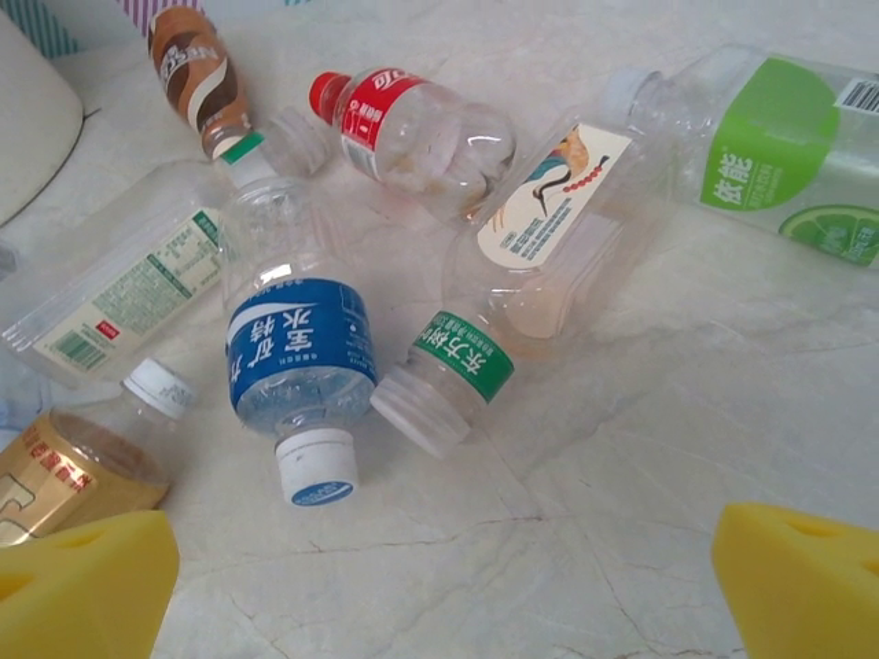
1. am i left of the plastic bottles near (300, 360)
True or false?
false
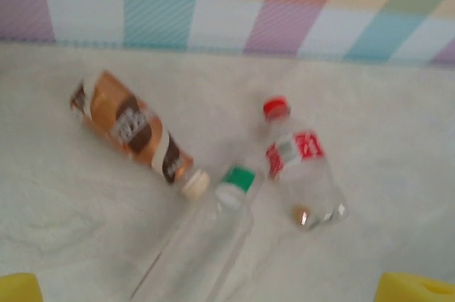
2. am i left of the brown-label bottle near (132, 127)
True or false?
false
